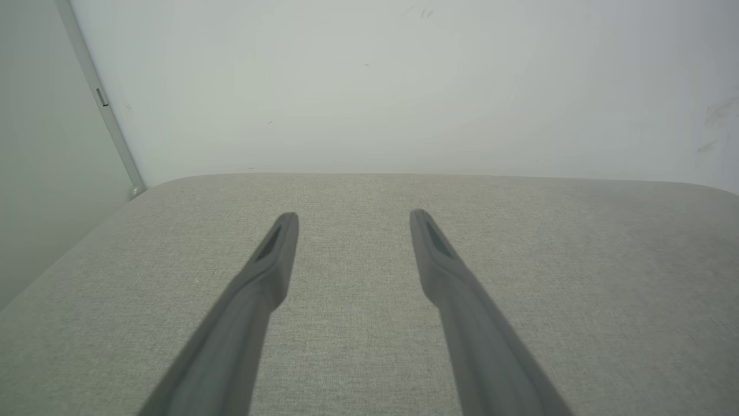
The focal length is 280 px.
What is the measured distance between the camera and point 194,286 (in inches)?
10.59

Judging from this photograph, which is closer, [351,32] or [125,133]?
[351,32]

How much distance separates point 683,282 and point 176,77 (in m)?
0.850

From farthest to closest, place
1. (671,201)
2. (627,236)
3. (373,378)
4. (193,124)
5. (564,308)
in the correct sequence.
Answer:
(193,124) → (671,201) → (627,236) → (564,308) → (373,378)

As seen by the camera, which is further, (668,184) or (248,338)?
(668,184)

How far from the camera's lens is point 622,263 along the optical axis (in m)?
0.300

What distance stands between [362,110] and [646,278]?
52.2 centimetres

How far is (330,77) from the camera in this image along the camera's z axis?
0.577m

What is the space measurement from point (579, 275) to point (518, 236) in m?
0.072

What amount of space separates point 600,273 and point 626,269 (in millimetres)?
34

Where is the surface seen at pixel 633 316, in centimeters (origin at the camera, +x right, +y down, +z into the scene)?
(23.9, 10.7, 24.5)

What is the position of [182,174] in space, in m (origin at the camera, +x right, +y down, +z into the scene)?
(-0.460, -0.059, 0.697)

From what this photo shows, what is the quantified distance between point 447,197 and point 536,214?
118 millimetres

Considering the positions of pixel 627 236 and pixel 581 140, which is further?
pixel 581 140

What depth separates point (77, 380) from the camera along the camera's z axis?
19.5 centimetres

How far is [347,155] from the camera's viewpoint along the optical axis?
66.3 cm

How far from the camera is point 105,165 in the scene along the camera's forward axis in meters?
0.599

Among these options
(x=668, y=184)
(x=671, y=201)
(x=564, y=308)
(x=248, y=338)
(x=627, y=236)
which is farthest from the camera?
(x=668, y=184)

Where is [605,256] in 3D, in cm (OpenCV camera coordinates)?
(26.6, 6.6, 31.0)

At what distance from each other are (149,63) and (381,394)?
70.9cm

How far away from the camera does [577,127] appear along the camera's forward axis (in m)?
0.633

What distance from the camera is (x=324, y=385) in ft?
0.651

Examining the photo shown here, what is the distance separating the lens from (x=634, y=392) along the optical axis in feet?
0.643
